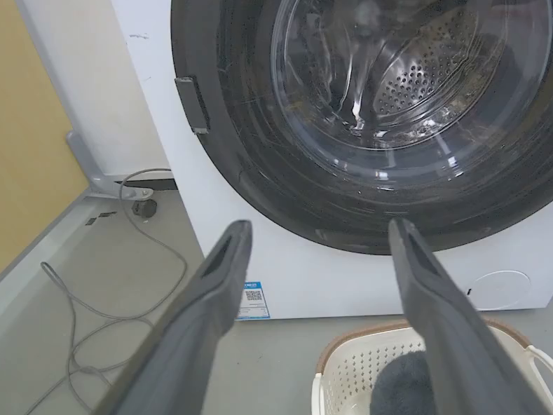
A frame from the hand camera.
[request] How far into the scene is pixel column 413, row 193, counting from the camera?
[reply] About 430mm.
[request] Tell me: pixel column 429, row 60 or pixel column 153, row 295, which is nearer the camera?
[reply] Pixel column 429, row 60.
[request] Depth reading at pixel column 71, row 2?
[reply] About 862mm.
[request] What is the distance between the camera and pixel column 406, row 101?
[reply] About 426mm.
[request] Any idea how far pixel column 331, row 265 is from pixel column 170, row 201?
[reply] About 722mm.
